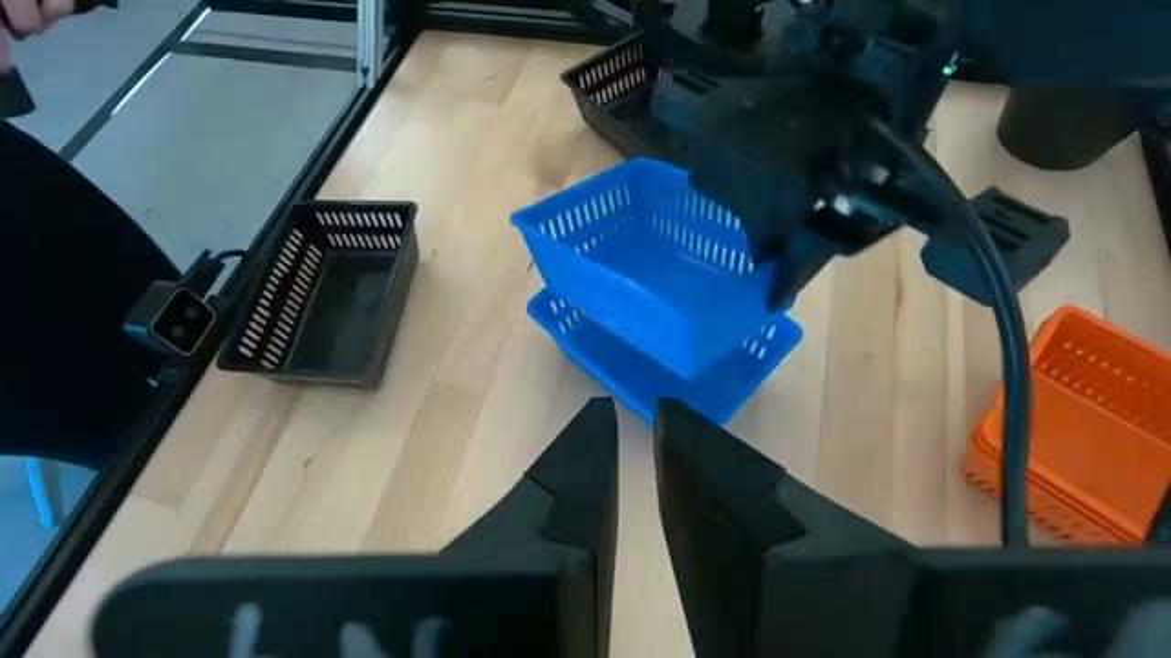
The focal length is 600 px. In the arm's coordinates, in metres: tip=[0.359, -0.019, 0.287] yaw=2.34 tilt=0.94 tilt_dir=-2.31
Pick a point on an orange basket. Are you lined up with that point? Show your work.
Orange basket: at (1100, 456)
Going straight down, the gripper lands at: (643, 627)
Error right in the image ≈ 0.288 m
Error up in the image ≈ 0.090 m
Image right, in the arm's axes = (cos(yaw), sin(yaw)) = (cos(2.34), sin(2.34)) = (-0.696, 0.718)
Image up, in the arm's axes = (-sin(yaw), cos(yaw)) = (-0.718, -0.696)
Move = error right * image right + error up * image up = 0.288 * (-0.696, 0.718) + 0.090 * (-0.718, -0.696) = (-0.265, 0.144) m
Target = tip + move = (0.359, -0.019) + (-0.265, 0.144) = (0.094, 0.125) m
Distance to move = sqrt((-0.265)^2 + 0.144^2) = 0.302 m
Lined up (within 0.02 m)? 0.302 >= 0.02, so no
